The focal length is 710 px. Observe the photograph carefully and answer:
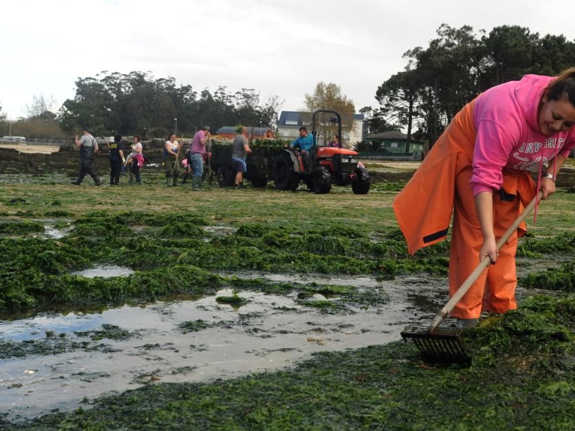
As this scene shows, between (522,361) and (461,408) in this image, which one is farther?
(522,361)

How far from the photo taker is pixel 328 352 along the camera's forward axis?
3880mm

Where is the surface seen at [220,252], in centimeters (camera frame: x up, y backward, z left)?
(-37, -705, 66)

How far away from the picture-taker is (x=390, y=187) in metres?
22.7

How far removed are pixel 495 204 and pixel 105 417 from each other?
239cm

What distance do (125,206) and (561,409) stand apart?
11.2 meters

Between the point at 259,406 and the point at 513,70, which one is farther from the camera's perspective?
the point at 513,70

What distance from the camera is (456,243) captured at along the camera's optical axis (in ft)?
13.4

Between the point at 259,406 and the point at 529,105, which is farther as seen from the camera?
the point at 529,105

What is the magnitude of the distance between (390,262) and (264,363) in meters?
3.42

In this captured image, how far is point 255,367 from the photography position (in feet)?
11.9

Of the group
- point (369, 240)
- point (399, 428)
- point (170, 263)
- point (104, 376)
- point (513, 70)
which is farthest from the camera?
point (513, 70)

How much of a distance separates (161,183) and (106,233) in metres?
15.0

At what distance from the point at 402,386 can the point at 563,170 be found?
37.9 metres

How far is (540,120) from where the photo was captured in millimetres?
3546

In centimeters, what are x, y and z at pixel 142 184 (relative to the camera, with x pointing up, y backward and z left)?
(97, -2234, 455)

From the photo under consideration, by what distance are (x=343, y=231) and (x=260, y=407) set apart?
19.5 ft

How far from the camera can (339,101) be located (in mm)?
76371

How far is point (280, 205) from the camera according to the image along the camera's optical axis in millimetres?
14120

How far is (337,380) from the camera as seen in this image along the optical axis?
335 centimetres

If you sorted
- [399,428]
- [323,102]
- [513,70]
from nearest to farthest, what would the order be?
[399,428]
[513,70]
[323,102]

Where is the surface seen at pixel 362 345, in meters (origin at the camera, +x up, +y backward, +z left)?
(-0.75, -4.06, -0.43)

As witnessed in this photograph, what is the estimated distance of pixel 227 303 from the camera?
517 cm
